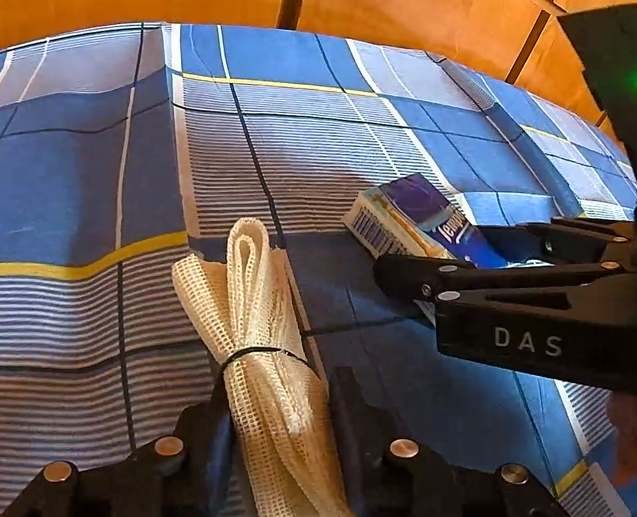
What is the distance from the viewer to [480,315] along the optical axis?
0.097 metres

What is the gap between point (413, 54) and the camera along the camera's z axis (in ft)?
1.320

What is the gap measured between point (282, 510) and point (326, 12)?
451mm

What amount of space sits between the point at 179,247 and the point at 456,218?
131 mm

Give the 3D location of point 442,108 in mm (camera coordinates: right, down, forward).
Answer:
(123, -146, 328)

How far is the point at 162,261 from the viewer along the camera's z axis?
0.477 feet

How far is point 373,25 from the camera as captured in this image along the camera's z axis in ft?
1.284

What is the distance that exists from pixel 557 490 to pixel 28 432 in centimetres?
23.2

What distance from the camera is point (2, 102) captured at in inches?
7.40

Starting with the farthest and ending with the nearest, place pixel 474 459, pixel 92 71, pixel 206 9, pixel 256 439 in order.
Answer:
pixel 206 9 > pixel 92 71 > pixel 474 459 > pixel 256 439

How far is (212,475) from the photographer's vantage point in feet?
0.220

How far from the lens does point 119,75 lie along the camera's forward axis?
0.231 m

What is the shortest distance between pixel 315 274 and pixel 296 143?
9.8 cm

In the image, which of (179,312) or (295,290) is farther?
(295,290)

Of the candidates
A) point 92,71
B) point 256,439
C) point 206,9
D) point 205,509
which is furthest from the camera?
point 206,9

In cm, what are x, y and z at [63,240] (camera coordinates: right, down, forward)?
(-11.7, -1.0, 14.3)

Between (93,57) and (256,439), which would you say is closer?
(256,439)

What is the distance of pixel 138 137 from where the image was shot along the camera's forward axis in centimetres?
18.8

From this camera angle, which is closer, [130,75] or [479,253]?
[479,253]

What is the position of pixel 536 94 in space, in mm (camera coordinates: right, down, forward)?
(398, -297, 543)

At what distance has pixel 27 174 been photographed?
15.6 centimetres

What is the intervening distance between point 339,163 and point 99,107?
0.166m

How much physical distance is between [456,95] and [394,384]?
33.6 centimetres
